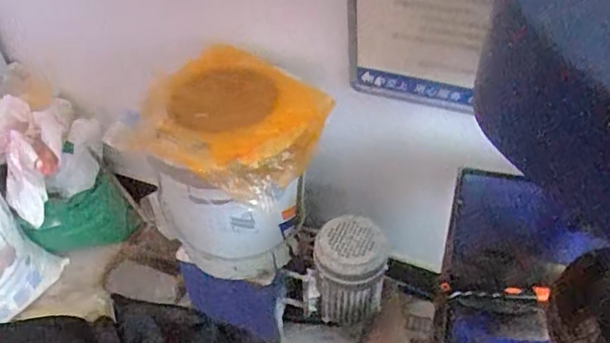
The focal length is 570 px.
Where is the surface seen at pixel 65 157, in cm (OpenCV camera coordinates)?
(-65.1, -3.9, 155.3)

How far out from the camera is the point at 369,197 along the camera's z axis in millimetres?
1483

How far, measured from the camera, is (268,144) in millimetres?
1100

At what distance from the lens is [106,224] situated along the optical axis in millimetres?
1678

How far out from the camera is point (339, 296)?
53.79 inches

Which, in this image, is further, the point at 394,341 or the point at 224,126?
the point at 394,341

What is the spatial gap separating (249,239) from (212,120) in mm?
267

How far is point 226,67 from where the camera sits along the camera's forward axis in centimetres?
117.2

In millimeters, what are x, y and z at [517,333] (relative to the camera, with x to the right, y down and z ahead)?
(300, 228, 805)

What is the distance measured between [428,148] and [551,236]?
0.60 metres

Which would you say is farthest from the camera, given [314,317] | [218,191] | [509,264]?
[314,317]

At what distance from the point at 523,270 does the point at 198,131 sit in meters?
0.62

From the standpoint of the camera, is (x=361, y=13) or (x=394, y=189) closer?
(x=361, y=13)

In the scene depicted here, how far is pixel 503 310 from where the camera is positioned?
2.671 feet

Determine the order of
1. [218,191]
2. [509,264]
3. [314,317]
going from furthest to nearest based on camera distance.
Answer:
[314,317]
[218,191]
[509,264]

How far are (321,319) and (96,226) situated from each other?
72.7 centimetres

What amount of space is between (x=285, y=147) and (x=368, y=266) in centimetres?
36.1

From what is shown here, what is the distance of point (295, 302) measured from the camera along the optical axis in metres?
1.44

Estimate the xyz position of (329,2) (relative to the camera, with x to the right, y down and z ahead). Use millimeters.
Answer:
(63, -440, 1484)

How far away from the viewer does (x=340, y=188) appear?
1.48m

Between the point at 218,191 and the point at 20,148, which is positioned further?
the point at 20,148

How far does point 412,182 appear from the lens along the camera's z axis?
1.44 m

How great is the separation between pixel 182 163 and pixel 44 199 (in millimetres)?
678
